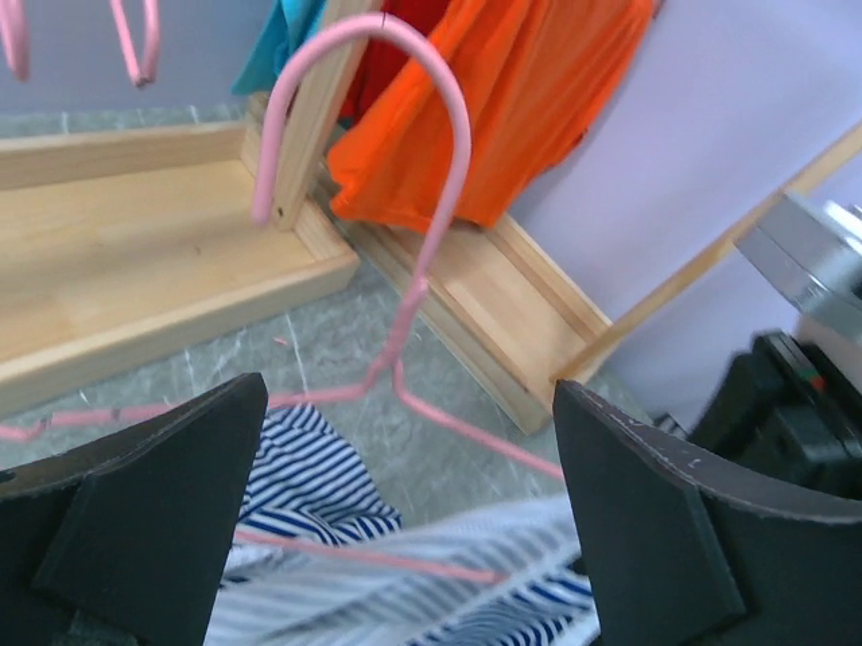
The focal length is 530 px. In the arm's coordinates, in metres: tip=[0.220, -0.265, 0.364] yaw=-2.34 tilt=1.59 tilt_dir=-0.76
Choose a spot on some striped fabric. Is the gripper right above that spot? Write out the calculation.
Striped fabric: pixel (313, 491)
Spot straight below the gripper: (203, 624)
Offset right in the picture ~ 0.055 m
Offset up in the picture ~ 0.097 m
Picture right, in the arm's axes = (cos(yaw), sin(yaw)) = (cos(-2.34), sin(-2.34)) = (-0.696, -0.718)
Picture up, in the arm's axes = (-sin(yaw), cos(yaw)) = (0.718, -0.696)
Move = offset right * picture right + offset up * picture up = 0.055 * (-0.696, -0.718) + 0.097 * (0.718, -0.696) = (0.031, -0.107) m
Goal = tip + move = (0.220, -0.265) + (0.031, -0.107) = (0.251, -0.372) m
Distance to move = sqrt(0.031**2 + (-0.107)**2) = 0.111 m
Lined up (within 0.02 m)? 0.111 >= 0.02, so no
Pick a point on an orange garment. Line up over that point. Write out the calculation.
Orange garment: pixel (521, 77)
Spot straight below the gripper: (203, 624)
Offset right in the picture ~ 0.111 m
Offset up in the picture ~ 0.383 m
Picture right, in the arm's axes = (cos(yaw), sin(yaw)) = (cos(-2.34), sin(-2.34)) = (-0.696, -0.718)
Picture up, in the arm's axes = (-sin(yaw), cos(yaw)) = (0.718, -0.696)
Move = offset right * picture right + offset up * picture up = 0.111 * (-0.696, -0.718) + 0.383 * (0.718, -0.696) = (0.198, -0.346) m
Goal = tip + move = (0.220, -0.265) + (0.198, -0.346) = (0.418, -0.611) m
Distance to move = sqrt(0.198**2 + (-0.346)**2) = 0.399 m
Lined up before moving (within 0.02 m)? 0.399 >= 0.02, so no
